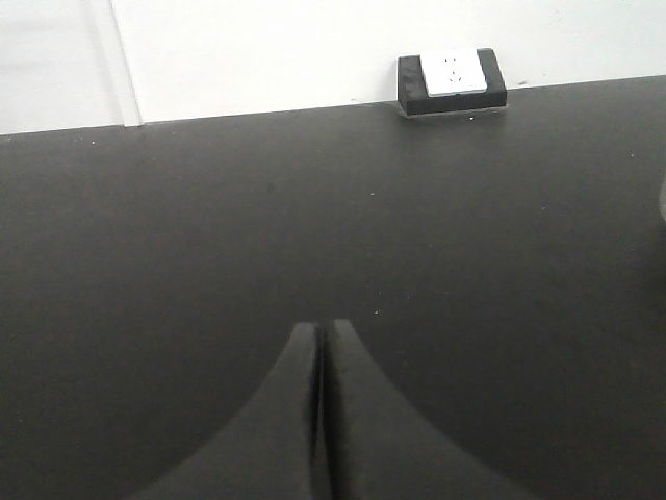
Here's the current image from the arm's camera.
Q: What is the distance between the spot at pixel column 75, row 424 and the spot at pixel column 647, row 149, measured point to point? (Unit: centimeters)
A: roughly 61.5cm
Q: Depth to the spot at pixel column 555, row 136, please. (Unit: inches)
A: roughly 25.1in
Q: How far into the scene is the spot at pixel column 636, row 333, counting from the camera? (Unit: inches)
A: roughly 12.9in
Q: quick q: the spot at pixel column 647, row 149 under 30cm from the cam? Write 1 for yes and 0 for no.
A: 0
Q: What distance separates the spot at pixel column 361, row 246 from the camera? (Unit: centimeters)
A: roughly 44.6cm
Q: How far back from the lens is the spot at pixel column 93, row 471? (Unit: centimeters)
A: roughly 26.6cm
